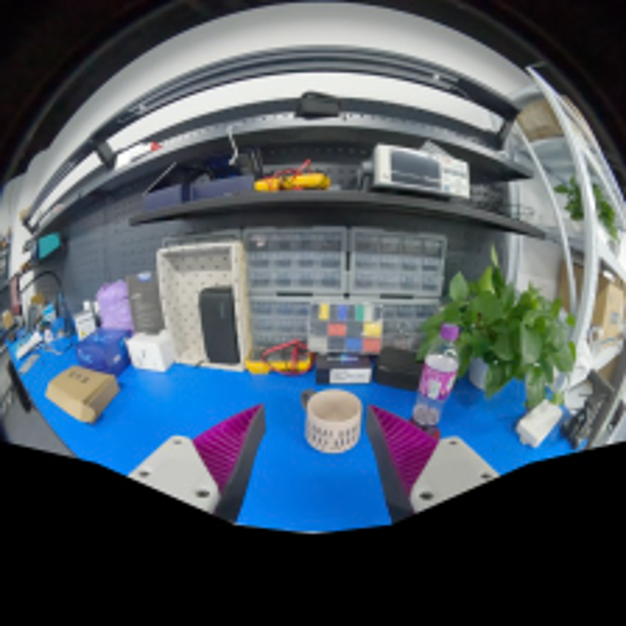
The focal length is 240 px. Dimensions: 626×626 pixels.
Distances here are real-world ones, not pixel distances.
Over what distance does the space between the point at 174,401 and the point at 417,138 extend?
913 mm

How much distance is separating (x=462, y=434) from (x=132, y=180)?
135.1 centimetres

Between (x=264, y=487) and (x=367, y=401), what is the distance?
1.023 feet

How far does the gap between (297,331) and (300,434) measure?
329 millimetres

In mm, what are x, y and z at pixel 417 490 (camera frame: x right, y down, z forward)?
(37, 63, 62)

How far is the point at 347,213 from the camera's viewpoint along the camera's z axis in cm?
74.0

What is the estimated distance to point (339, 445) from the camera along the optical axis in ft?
1.21

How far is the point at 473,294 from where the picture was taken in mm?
553

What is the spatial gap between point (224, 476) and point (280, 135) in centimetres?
72.2

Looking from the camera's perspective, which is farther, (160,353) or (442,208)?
(160,353)

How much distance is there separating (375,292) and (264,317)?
32.3 centimetres

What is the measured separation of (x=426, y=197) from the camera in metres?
0.46

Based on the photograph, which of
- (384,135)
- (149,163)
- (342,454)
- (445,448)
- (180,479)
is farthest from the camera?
(149,163)

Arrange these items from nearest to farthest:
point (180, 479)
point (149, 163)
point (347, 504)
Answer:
1. point (180, 479)
2. point (347, 504)
3. point (149, 163)

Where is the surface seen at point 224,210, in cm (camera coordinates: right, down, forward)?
(-25.7, -29.4, 63.5)

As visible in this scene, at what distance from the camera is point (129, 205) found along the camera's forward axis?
750 millimetres

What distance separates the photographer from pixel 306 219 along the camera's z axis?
2.475ft

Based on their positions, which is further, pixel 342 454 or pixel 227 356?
pixel 227 356

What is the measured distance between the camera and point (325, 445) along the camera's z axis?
1.214ft

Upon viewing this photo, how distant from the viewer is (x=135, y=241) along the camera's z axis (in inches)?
31.63

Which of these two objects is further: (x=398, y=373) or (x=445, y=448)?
(x=398, y=373)

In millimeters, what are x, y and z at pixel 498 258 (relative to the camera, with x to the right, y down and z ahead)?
(725, -210, 732)

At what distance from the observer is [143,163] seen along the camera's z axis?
1.737ft
